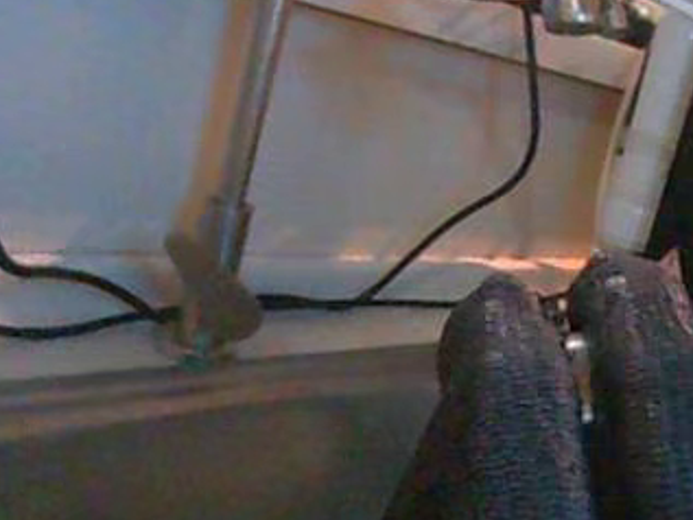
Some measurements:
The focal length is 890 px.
Find the distance between the spot at column 173, row 296 and the camera. 53.9 cm
i need the depth for the spot at column 81, row 20 46.3 cm
The spot at column 224, row 326 closer than 30 cm to the lens? no
whats closer to the camera the spot at column 370, row 210 or the spot at column 143, row 438 the spot at column 143, row 438
How far into the scene is the spot at column 239, row 49, counting from the camera? 51.8 cm
What is the Euclidean distance between the spot at column 239, row 49 and the spot at column 143, row 438? 22.1 cm
Has the spot at column 659, row 309 got more than 4 cm of space between it and the camera? yes
Between the spot at column 370, row 210 and the spot at column 659, row 309, what's the distance? 54.9 cm
